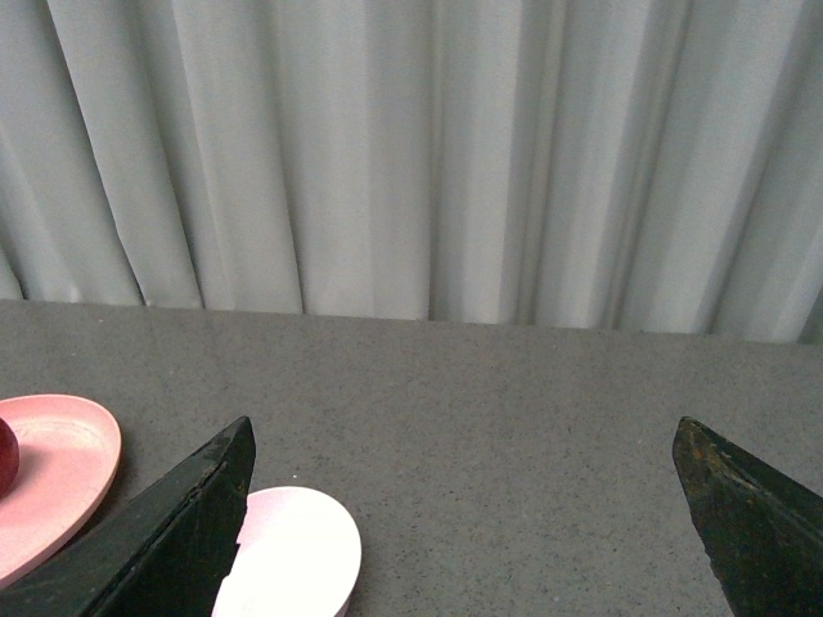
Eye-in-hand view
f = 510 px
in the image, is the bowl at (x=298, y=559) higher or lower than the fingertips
Lower
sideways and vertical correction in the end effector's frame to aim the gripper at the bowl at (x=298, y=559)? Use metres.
Left: 0.093 metres; down: 0.281 metres
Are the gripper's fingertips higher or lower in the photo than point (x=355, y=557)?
Higher
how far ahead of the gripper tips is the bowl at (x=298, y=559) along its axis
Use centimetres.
16.2 centimetres
